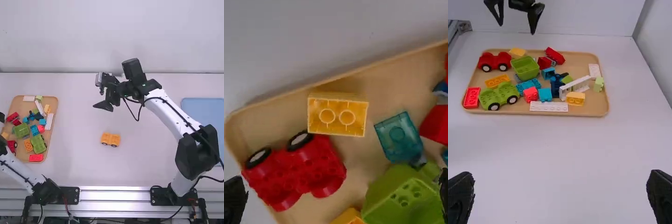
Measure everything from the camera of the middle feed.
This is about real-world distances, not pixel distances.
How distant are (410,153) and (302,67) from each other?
0.401 ft

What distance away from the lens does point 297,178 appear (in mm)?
189

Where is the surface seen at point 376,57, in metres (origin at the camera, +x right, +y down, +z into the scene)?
(0.033, -0.045, 0.165)

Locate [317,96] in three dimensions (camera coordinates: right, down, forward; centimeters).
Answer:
(-1.4, -1.2, 16.1)

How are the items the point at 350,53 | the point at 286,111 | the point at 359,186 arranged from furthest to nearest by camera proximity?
the point at 359,186, the point at 286,111, the point at 350,53

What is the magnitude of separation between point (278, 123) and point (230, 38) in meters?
0.086

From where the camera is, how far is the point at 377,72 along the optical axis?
0.169 m

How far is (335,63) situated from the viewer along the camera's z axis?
17.2cm

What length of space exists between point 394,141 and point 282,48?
4.99 inches

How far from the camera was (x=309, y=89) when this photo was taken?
179 millimetres

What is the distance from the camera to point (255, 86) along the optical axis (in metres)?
0.188

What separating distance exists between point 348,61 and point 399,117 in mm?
66

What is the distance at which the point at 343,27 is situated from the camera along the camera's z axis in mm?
162

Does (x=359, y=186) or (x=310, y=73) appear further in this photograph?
(x=359, y=186)

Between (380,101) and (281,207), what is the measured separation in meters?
0.141

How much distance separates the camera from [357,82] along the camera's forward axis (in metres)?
0.174

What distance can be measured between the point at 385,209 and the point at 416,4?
17.8 centimetres

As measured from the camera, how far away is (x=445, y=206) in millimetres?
89

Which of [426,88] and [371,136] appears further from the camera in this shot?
[371,136]

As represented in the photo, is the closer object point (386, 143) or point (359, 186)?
point (386, 143)

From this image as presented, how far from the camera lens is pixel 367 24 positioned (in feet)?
0.523

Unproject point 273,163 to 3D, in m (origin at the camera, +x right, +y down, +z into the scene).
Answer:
(-0.058, 0.048, 0.188)

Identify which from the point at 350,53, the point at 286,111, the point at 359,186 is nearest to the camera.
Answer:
the point at 350,53
